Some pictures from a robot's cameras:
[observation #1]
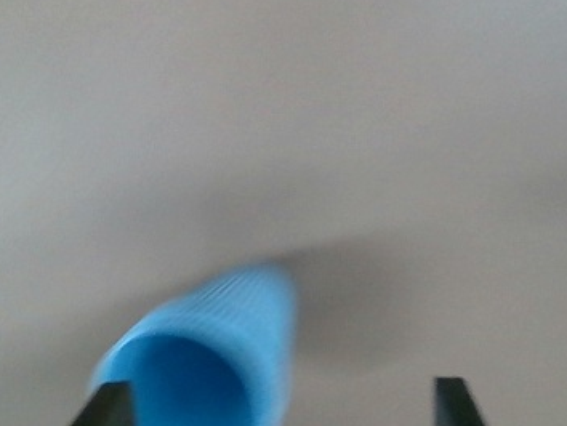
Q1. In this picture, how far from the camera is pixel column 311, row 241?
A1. Its depth is about 39.3 cm.

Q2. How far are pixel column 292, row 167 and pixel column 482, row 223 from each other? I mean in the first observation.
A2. Around 12.2 cm.

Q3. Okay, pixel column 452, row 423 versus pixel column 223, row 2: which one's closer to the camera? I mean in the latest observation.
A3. Looks like pixel column 452, row 423.

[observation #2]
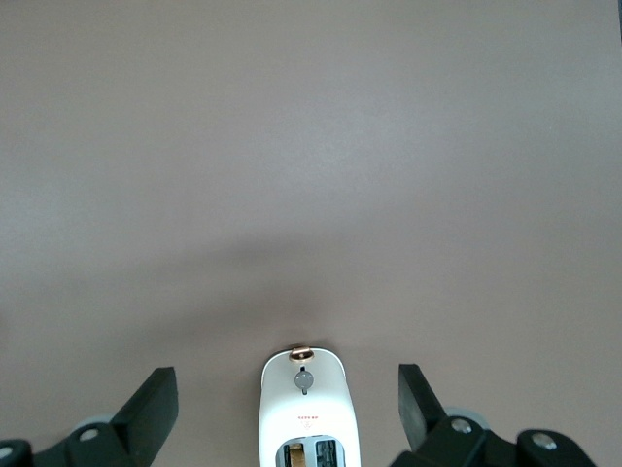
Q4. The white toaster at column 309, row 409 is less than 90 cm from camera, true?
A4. yep

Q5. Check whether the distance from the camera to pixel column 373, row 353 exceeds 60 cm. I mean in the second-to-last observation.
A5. nope

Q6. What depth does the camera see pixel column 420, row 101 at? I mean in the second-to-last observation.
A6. I'd estimate 36.4 cm.

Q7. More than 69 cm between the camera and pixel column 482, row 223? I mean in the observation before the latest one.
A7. nope

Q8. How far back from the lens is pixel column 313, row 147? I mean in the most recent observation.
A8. That's 58.6 cm.

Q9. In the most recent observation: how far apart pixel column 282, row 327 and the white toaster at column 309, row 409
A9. Around 16.9 cm, point to point.

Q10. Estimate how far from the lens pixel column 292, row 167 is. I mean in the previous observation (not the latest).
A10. Pixel column 292, row 167 sits about 38.5 cm away.

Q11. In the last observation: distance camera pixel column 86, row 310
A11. I'd say 60.5 cm.

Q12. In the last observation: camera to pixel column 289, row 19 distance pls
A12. Its depth is about 55.9 cm.

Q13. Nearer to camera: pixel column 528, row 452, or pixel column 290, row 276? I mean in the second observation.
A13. The closer one is pixel column 528, row 452.

